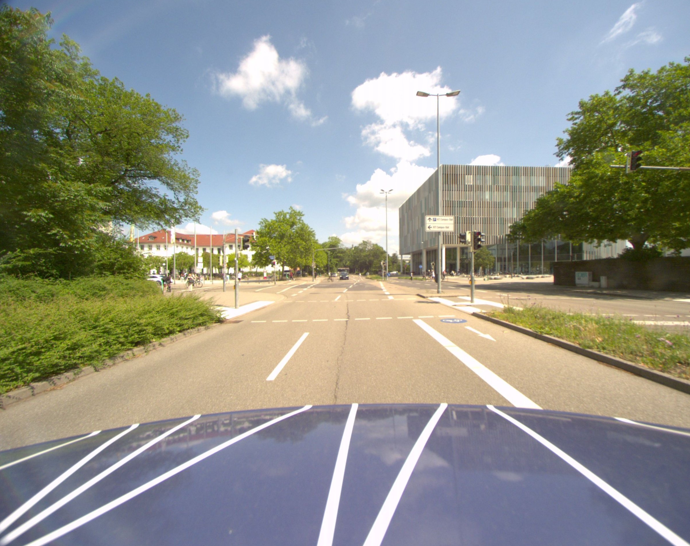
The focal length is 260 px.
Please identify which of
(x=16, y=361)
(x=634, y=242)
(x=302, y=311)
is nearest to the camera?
(x=16, y=361)

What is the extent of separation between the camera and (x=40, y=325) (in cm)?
460

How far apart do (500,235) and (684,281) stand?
52.5m

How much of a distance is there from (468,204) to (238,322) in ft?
224

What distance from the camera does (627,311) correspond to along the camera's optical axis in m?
9.52

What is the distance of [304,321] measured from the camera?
9.21 m

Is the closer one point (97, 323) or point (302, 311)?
point (97, 323)

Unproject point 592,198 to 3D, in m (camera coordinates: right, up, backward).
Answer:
(16.00, 4.77, -16.26)

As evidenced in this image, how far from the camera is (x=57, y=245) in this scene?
37.2 ft

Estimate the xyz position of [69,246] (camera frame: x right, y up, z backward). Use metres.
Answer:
(-10.72, 1.02, -10.73)

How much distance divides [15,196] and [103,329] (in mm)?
10768

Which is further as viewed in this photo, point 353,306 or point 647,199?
point 647,199

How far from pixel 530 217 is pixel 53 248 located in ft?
96.0

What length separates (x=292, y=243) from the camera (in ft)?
157

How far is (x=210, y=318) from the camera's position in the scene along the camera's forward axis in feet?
27.0

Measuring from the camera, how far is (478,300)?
1318 centimetres

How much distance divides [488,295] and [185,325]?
16287mm

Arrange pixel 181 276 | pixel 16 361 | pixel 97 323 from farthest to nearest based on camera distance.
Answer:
pixel 181 276
pixel 97 323
pixel 16 361

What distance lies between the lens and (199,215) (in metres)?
24.6

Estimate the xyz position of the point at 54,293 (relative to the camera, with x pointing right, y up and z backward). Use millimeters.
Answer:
(-10454, -736, -9968)

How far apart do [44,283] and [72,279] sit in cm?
151

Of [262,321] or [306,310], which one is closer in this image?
[262,321]

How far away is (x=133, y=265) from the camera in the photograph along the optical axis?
50.0 feet
